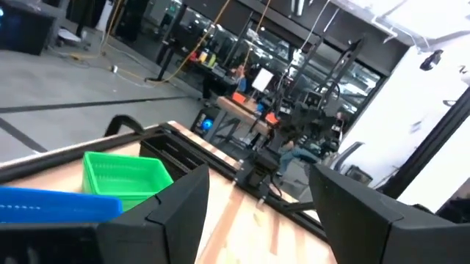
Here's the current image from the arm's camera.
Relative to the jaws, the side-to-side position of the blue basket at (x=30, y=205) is 11.3 in left.
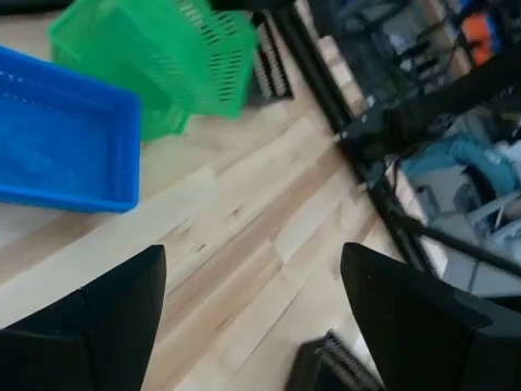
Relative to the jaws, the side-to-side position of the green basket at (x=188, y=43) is 2.0 in left.
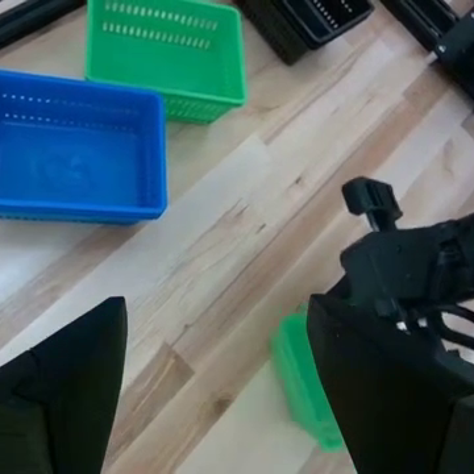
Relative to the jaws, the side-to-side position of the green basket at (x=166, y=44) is 1.0 in left.
